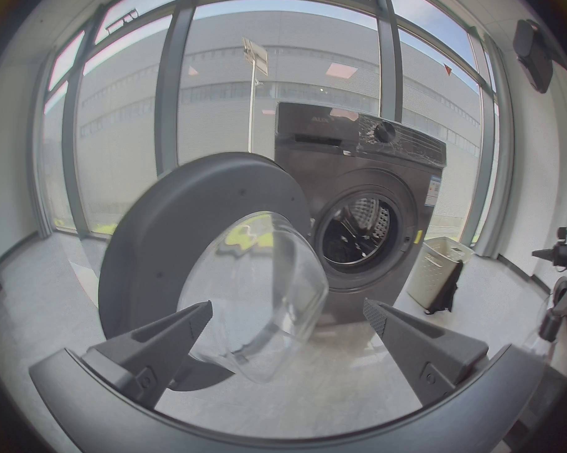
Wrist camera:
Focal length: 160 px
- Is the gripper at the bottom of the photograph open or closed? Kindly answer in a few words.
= The gripper is open.
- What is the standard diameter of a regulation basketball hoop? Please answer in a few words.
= 18 inches (about 46 cm)
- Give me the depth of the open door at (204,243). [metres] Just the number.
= 0.167
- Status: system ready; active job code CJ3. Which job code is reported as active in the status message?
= The active job code is CJ3.
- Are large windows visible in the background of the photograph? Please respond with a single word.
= Yes
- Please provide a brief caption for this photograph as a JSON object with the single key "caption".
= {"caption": "A dark front-loading washing machine with its round door ajar, seen from a gripper in a room with tall windows."}
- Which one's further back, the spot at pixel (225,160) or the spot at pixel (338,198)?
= spot at pixel (338,198)
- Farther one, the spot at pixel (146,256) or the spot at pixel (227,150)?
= spot at pixel (227,150)
